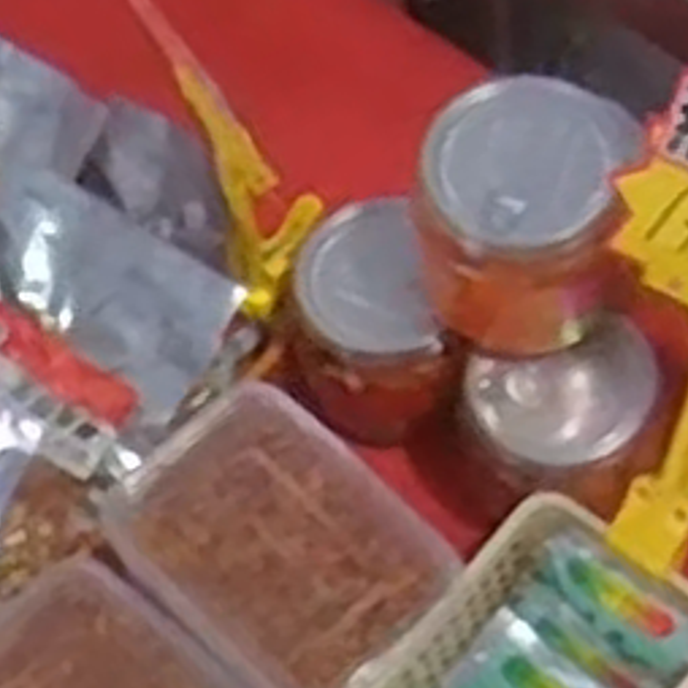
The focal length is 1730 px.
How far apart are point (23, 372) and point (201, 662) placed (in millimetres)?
209

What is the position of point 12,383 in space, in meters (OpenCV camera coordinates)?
(-0.181, 0.022, 0.964)

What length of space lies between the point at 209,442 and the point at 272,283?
111 millimetres

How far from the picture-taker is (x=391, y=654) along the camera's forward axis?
2.888 feet

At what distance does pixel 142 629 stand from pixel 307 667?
0.273 ft

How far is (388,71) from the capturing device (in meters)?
1.19

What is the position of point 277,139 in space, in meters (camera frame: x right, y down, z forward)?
(-0.045, -0.140, 1.200)

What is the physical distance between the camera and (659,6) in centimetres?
103.3

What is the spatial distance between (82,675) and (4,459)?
11.2 centimetres

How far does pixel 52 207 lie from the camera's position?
95.9 centimetres

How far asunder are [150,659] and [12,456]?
120 mm

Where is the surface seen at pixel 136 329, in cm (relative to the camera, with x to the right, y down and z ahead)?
(-11.0, -0.8, 94.0)

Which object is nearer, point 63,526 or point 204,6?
point 63,526

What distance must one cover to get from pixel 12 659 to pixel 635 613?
30.6 centimetres

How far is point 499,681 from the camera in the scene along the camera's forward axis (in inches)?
34.65

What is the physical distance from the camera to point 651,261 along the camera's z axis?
80.6 centimetres

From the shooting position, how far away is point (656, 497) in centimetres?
85.3

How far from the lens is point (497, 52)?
1.35 meters

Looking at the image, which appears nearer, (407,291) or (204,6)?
(407,291)

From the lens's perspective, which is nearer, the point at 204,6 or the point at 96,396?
the point at 96,396

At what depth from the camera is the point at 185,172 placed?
1020 millimetres
